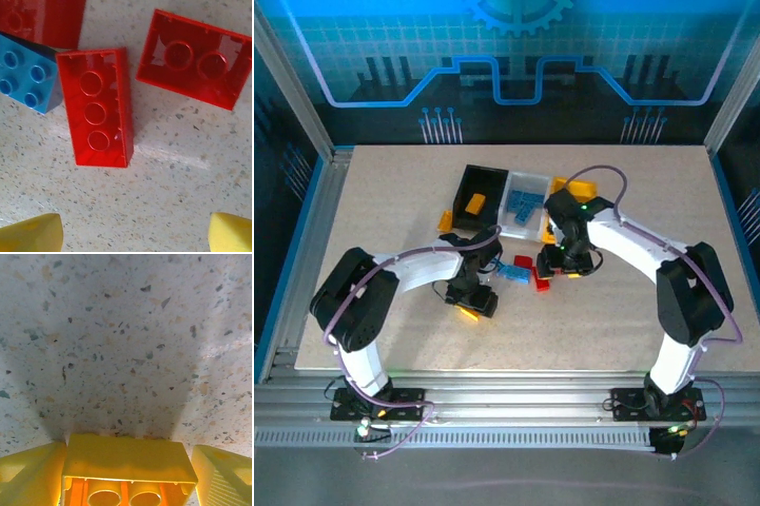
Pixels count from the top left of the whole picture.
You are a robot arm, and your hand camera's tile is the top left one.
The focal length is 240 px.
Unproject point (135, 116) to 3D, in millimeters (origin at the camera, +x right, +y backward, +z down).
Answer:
(6, -148, -6)

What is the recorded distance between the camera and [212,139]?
0.142 metres

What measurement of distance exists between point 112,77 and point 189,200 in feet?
0.316

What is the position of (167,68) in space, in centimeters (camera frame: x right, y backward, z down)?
(2.1, -12.0, -2.8)

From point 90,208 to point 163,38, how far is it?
13.4 cm

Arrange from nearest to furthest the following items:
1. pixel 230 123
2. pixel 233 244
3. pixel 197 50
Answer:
1. pixel 233 244
2. pixel 197 50
3. pixel 230 123

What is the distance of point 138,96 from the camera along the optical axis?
0.471 ft

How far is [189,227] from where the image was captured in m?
0.170

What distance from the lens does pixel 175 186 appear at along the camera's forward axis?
16.0cm

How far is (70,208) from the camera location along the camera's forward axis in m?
0.190

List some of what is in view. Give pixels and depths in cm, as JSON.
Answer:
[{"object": "long red brick", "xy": [96, 111], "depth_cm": 13.1}]

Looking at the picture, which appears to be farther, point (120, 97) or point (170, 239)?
point (170, 239)

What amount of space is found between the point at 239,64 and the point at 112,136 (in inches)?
2.87

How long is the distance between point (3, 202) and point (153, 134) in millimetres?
146

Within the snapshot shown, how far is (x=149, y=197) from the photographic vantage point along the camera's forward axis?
16.8cm

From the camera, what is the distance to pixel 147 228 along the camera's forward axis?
0.179 metres

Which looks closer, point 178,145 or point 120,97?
point 120,97

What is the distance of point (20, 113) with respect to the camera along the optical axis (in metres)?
0.168
